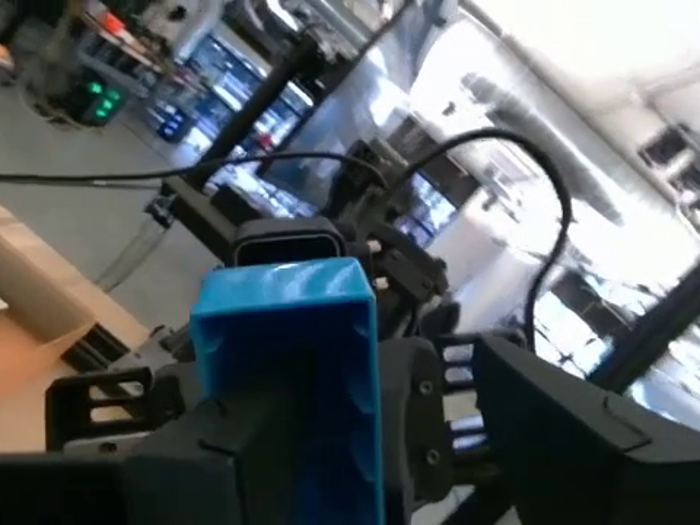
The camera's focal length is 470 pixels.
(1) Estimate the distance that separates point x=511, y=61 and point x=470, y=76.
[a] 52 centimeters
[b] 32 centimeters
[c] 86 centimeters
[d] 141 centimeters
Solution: [b]
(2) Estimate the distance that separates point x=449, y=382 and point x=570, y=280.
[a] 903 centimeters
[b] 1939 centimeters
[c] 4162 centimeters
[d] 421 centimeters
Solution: [d]
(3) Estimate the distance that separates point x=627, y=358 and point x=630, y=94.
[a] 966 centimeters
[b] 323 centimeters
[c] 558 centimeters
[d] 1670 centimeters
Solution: [b]
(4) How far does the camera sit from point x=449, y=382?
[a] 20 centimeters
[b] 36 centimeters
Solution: [a]
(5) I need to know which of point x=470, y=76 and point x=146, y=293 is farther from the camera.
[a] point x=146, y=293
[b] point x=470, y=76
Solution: [b]
